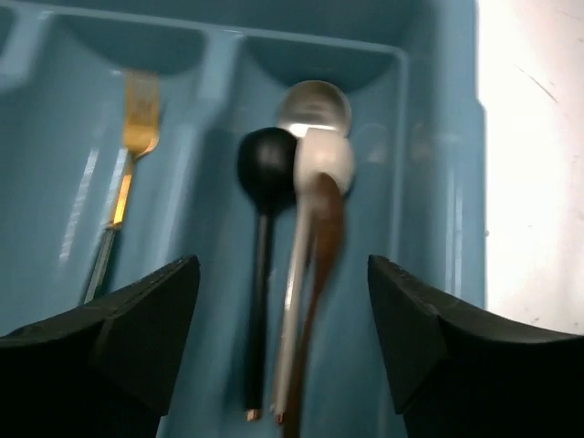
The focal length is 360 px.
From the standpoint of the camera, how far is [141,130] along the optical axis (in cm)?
24.1

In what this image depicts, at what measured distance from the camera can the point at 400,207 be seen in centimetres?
18.6

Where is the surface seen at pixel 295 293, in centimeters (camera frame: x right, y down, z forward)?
(0.0, 4.1, 21.4)

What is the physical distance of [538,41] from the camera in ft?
0.924

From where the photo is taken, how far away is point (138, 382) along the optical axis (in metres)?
0.094

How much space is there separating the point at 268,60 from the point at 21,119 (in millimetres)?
150

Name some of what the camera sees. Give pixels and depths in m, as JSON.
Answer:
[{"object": "gold fork", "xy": [137, 128], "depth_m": 0.241}, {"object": "spoons", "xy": [302, 173], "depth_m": 0.206}]

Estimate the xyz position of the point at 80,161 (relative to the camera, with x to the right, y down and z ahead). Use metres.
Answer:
(-0.140, -0.041, 0.231)

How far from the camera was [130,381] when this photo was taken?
3.54 inches

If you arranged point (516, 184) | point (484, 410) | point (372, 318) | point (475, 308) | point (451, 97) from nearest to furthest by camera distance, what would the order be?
point (484, 410), point (475, 308), point (451, 97), point (372, 318), point (516, 184)

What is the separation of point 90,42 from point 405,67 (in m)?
0.202

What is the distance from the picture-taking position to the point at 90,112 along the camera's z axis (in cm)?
23.8

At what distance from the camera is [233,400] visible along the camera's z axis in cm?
20.4

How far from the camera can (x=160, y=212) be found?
0.166 meters

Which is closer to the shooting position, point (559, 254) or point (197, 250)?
point (197, 250)

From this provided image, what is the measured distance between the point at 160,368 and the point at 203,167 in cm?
10.2

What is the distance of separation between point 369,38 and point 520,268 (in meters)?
0.178

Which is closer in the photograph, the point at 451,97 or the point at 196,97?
the point at 451,97
